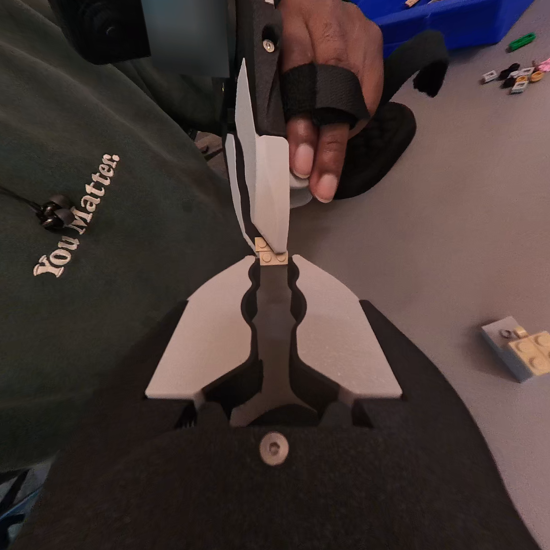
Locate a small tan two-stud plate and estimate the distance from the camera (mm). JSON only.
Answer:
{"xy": [274, 258], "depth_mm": 138}

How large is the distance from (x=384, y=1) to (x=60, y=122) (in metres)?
0.454

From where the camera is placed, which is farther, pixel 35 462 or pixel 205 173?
pixel 205 173

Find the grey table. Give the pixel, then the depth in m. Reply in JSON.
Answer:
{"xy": [425, 235], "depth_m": 0.206}

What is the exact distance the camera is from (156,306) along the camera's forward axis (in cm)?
22.7

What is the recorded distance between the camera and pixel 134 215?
221mm

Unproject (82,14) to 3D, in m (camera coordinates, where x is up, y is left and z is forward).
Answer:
(0.126, 0.093, 0.118)

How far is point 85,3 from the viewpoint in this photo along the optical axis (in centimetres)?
11.5

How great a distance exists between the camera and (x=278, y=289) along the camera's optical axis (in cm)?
26.6

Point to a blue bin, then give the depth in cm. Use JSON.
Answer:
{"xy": [441, 12], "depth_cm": 24.5}

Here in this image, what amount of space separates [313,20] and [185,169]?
0.196 meters

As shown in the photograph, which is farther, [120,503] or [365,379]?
[365,379]

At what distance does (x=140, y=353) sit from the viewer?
0.073 meters

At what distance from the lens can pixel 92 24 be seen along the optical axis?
4.86 inches

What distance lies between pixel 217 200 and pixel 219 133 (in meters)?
0.133

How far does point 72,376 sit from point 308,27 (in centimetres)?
27.7

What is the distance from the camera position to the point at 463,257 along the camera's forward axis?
0.184 metres

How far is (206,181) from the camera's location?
300 millimetres

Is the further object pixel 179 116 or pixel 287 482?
pixel 179 116

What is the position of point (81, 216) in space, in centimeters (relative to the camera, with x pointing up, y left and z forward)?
(4.7, 15.3, 19.4)

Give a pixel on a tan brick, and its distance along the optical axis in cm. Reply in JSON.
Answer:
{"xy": [530, 350], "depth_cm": 11.9}
